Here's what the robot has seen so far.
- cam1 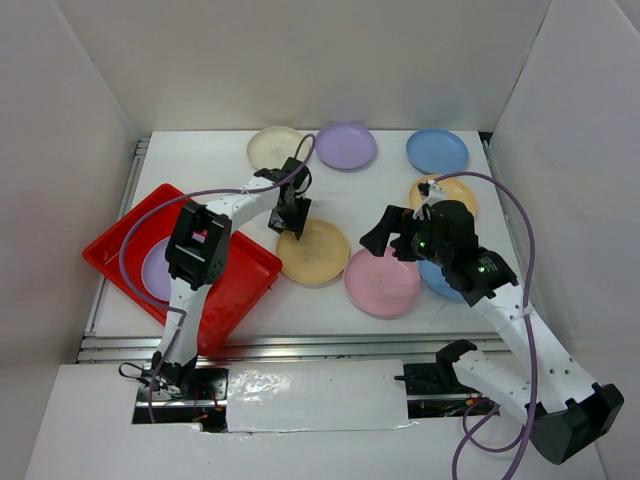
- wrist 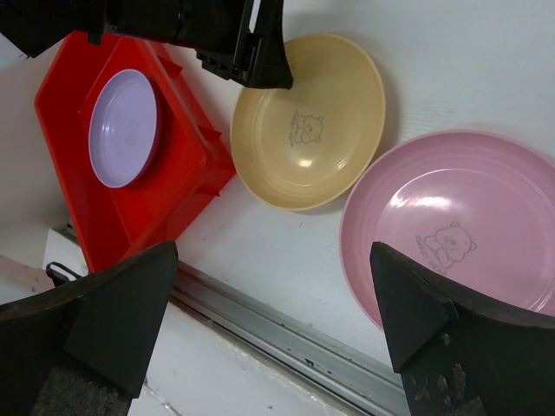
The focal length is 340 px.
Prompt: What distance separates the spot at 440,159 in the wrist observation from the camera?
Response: ~31.9 centimeters.

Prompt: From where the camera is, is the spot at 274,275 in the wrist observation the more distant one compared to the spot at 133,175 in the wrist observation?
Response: Nope.

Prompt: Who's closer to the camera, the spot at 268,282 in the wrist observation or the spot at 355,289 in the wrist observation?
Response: The spot at 355,289 in the wrist observation.

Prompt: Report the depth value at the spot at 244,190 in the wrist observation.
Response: ~44.8 centimeters.

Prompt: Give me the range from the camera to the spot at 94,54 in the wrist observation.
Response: ~62.6 centimeters.

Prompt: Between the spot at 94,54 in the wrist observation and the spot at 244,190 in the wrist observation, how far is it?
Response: ~43.7 centimeters.

